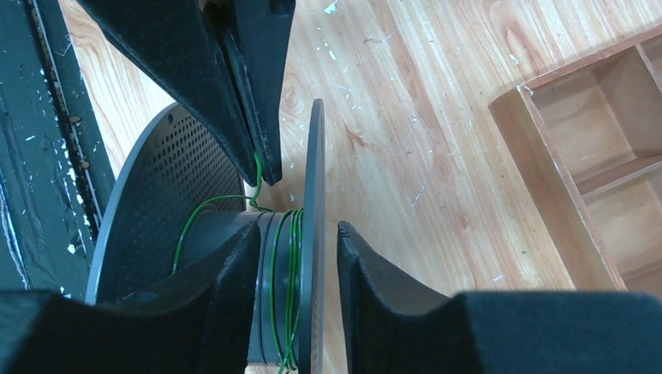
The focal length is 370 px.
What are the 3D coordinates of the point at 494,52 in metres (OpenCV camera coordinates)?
(0.137, -0.113, 0.313)

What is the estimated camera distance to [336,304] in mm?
300

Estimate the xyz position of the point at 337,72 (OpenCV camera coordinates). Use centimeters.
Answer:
(0.6, -9.7, 31.3)

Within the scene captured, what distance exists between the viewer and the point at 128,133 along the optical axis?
31.0cm

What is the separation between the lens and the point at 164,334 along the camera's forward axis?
5.1cm

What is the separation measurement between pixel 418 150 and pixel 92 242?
287 millimetres

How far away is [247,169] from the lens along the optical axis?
13.1 centimetres

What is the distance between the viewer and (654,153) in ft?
0.937

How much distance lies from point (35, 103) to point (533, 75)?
43.2 centimetres

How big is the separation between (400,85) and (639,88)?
17.0 centimetres

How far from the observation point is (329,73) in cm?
31.3

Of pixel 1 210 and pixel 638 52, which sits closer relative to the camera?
pixel 638 52

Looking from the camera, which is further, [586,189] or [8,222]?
[8,222]

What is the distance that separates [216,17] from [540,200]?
0.945 ft

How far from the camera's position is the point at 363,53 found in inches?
12.35

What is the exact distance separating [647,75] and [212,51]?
1.017 feet

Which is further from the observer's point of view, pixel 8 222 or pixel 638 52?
pixel 8 222

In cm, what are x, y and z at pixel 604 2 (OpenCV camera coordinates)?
(22.9, -15.4, 31.5)

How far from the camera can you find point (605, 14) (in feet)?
1.033

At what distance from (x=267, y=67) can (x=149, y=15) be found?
36mm

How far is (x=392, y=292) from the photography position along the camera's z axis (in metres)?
0.081
